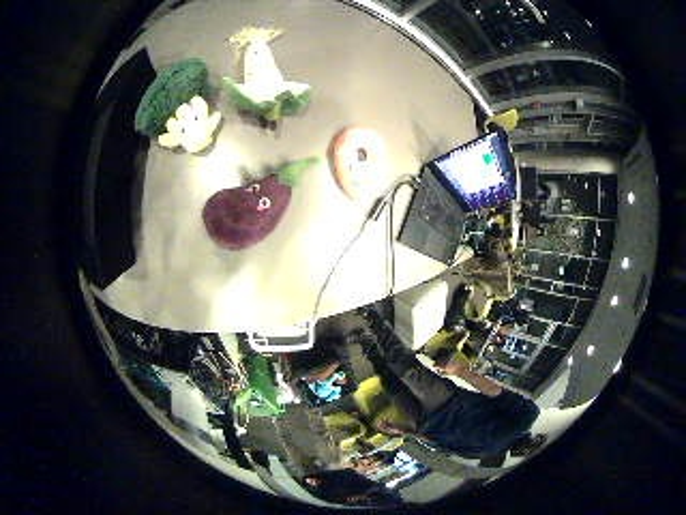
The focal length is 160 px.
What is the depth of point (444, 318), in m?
1.947
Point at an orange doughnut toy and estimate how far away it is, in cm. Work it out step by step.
Location: (354, 170)
Edge pixels: (354, 126), (364, 194)
Size in pixels = √((364 - 354)² + (194 - 126)²) = 69 px
Real size ≈ 15.0 cm
Distance = focal length · real size / size in pixels = 160 · 15.0 / 69 = 34.8 cm
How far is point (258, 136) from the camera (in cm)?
23.7
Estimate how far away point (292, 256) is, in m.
0.288
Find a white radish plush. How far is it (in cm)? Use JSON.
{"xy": [271, 97], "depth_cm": 19.5}
